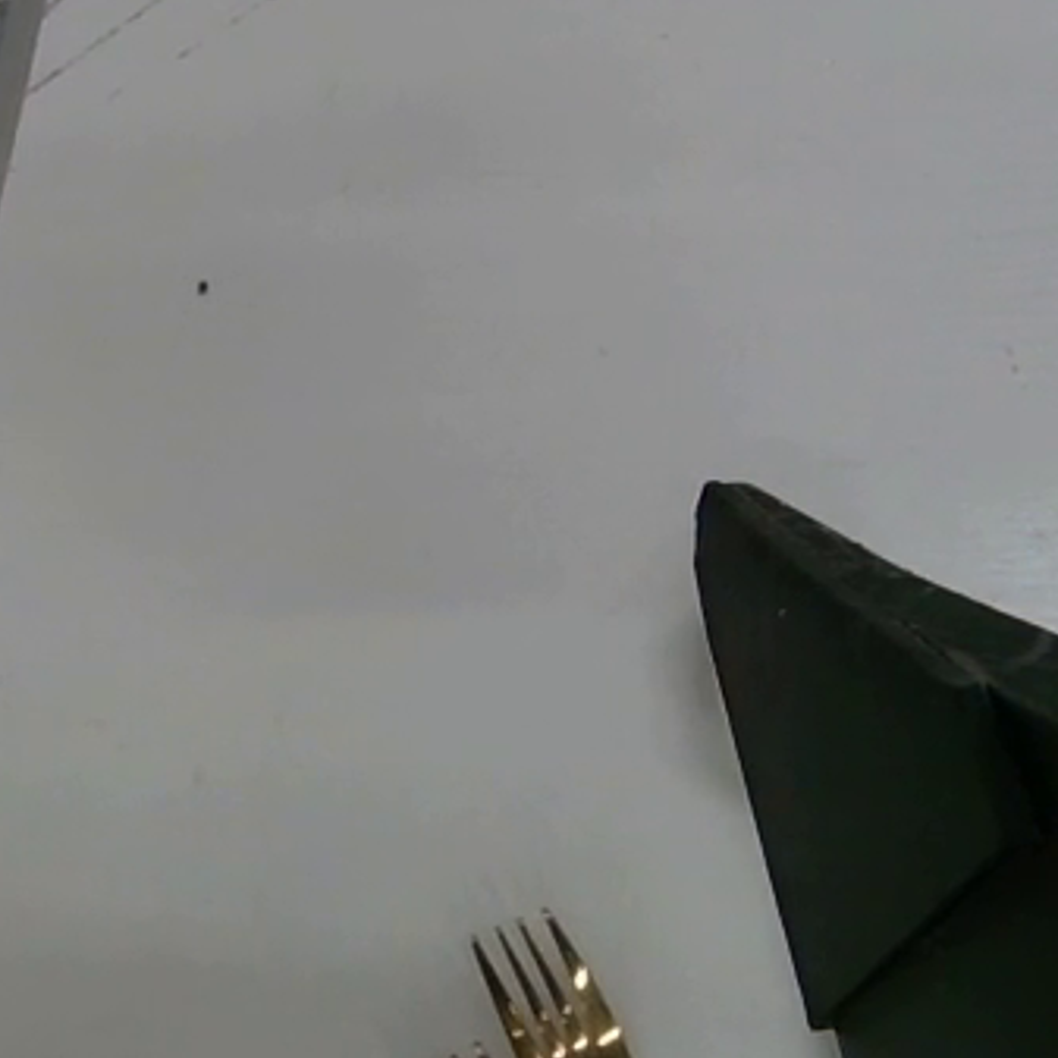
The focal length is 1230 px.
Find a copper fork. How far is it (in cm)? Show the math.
Pixel: (566, 1037)
Edges: (510, 1047), (608, 1005)
Span in pixels = √((608 - 510)² + (1047 - 1005)²) = 107 px
Actual span ≈ 2.4 cm
Distance = focal length × actual span / span in pixels = 1230 × 2.4 / 107 = 27.6 cm
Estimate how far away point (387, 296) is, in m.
0.356
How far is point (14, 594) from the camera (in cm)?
35.8
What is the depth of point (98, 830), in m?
0.325
